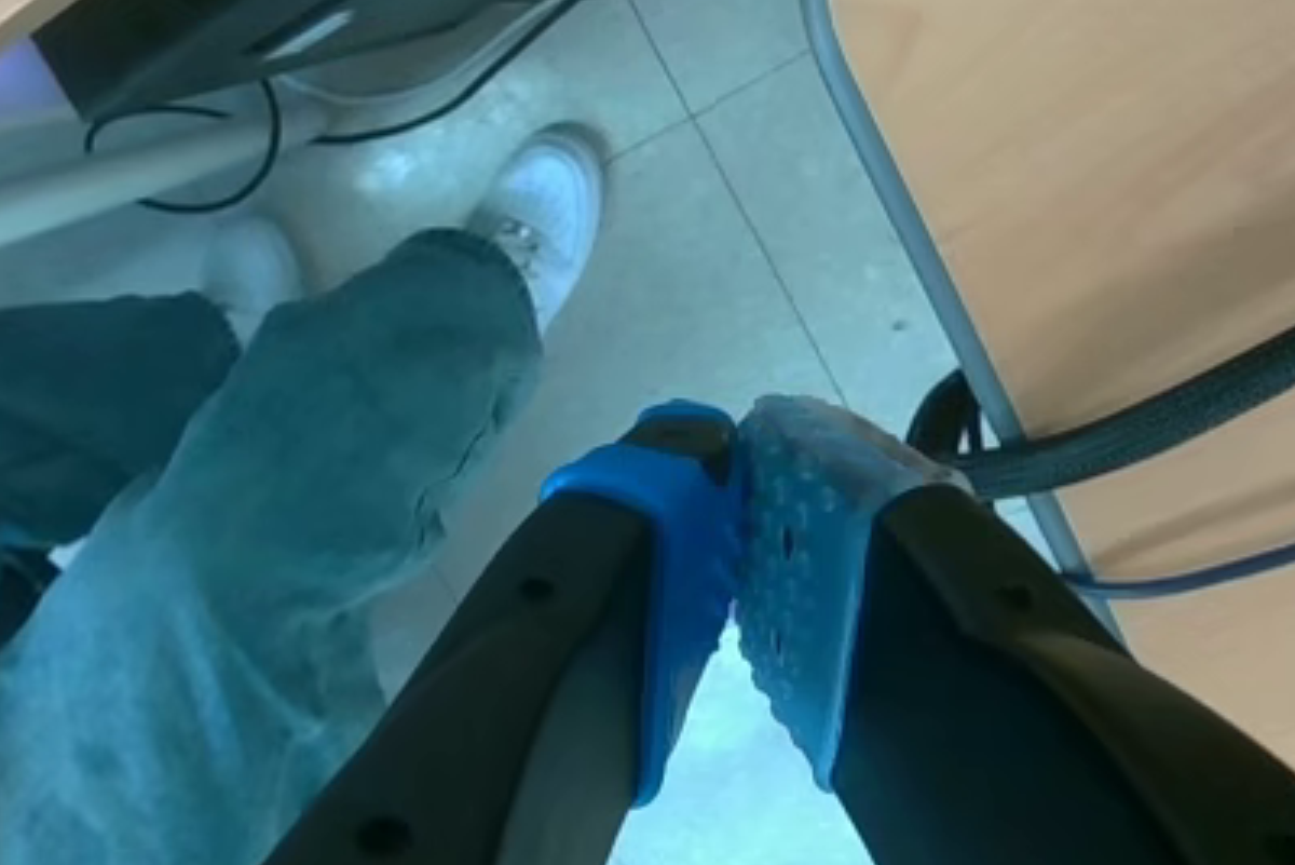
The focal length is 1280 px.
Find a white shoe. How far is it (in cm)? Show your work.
Position in the image: (542, 205)
Edges: (492, 183), (589, 248)
Apparent size = √((589 - 492)² + (248 - 183)²) = 117 px
Actual size ≈ 10.2 cm
Depth = focal length × actual size / apparent size = 1280 × 10.2 / 117 = 111.6 cm
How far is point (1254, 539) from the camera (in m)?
0.38
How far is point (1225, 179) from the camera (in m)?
0.34
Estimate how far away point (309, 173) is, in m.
1.20
